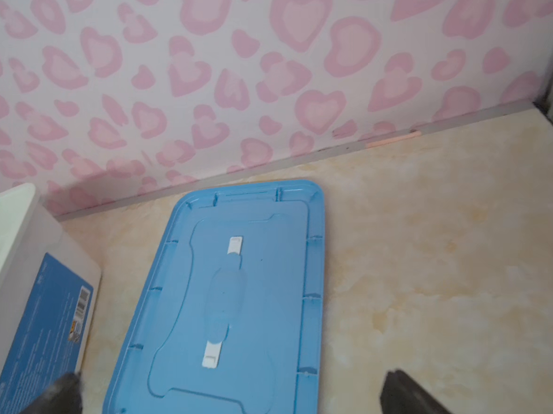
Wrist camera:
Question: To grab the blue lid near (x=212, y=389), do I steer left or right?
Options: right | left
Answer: left

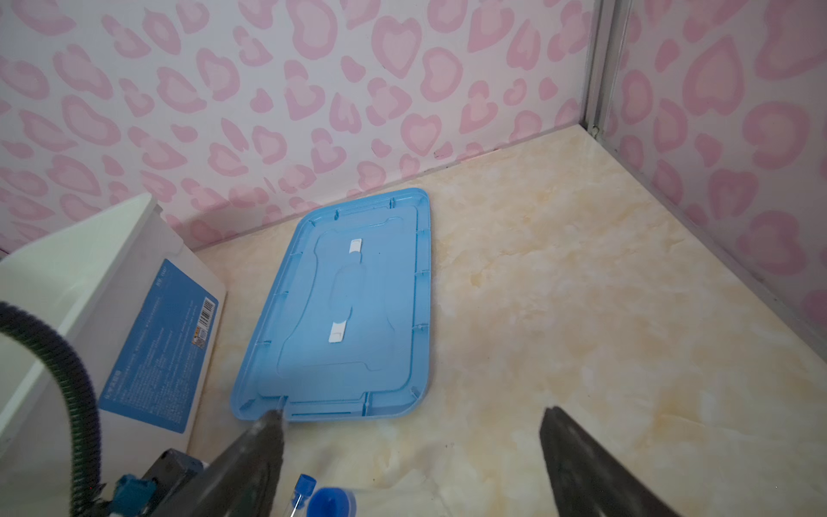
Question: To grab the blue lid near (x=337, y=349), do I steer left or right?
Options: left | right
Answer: left

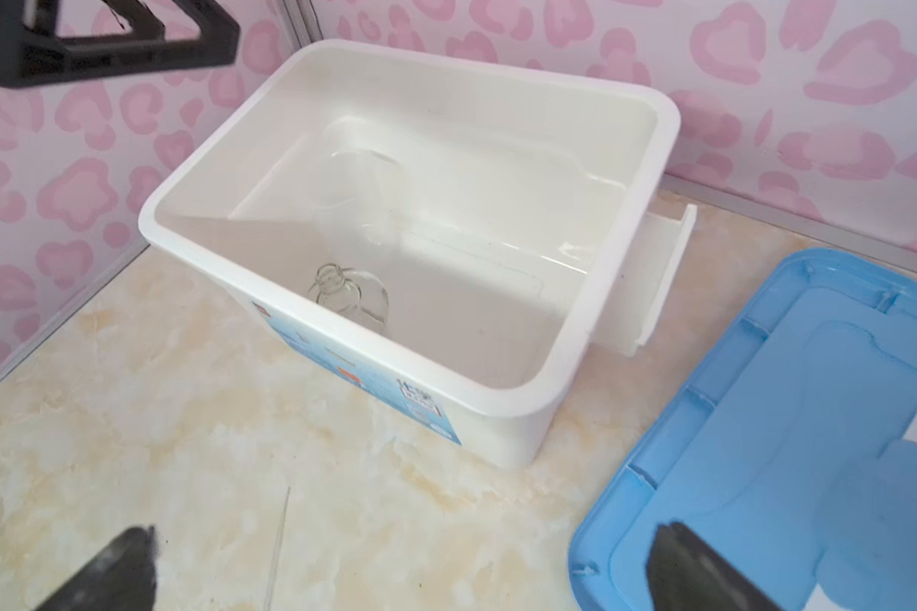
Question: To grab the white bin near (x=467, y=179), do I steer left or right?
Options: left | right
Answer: right

